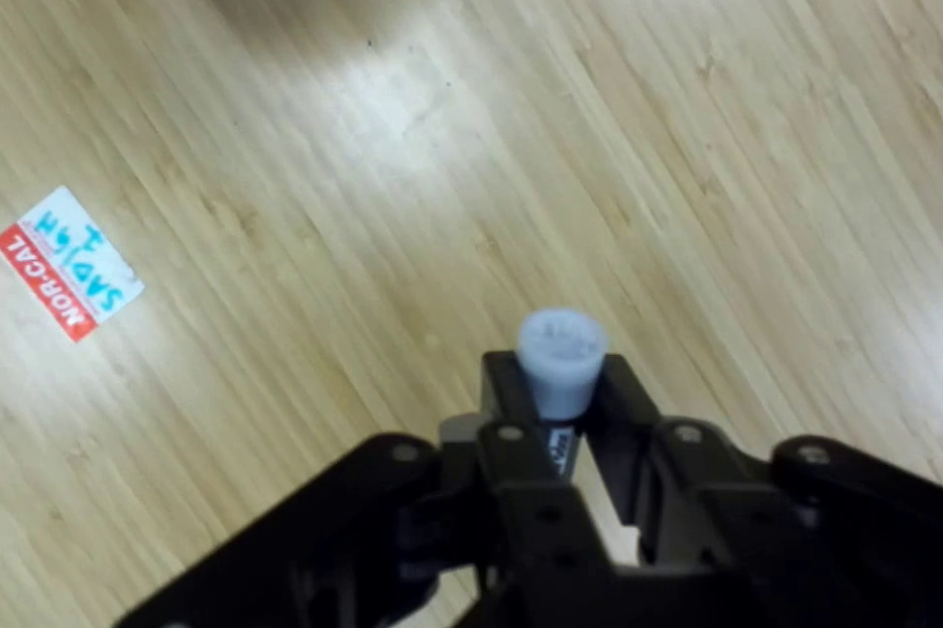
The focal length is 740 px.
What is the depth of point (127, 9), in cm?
27.9
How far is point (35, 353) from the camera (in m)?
0.295
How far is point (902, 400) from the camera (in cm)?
28.8
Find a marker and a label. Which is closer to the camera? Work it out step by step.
Marker: pixel (560, 360), depth ≈ 15.7 cm
Label: pixel (69, 262), depth ≈ 29.0 cm
Depths: 15.7 < 29.0
Closer: marker
